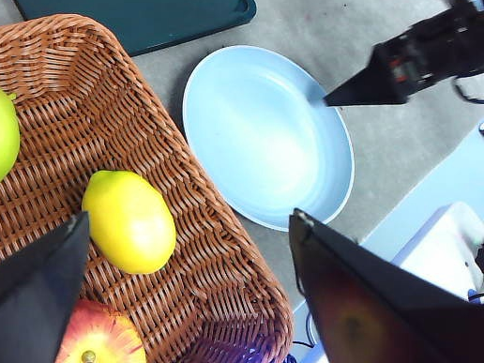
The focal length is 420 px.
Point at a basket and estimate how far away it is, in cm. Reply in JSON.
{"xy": [216, 306], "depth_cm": 32.4}
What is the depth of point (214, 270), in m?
0.322
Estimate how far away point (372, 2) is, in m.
0.659
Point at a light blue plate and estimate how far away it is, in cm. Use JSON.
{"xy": [274, 149], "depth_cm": 44.7}
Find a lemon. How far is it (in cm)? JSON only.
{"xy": [132, 227], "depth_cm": 27.7}
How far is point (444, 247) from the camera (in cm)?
49.2
